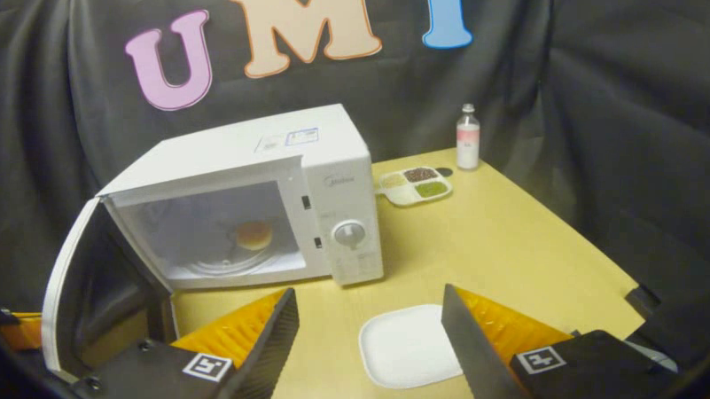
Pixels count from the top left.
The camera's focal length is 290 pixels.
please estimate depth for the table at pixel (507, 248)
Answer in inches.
I'd say 17.6 inches.

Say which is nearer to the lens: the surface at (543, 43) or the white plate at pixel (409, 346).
The white plate at pixel (409, 346).

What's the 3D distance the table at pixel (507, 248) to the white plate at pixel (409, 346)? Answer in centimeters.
I'd say 26.4 centimeters.

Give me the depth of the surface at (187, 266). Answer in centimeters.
Looks like 44.8 centimeters.

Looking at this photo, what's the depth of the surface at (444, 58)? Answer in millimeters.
Looks like 644 millimeters.

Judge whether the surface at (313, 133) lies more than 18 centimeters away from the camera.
yes

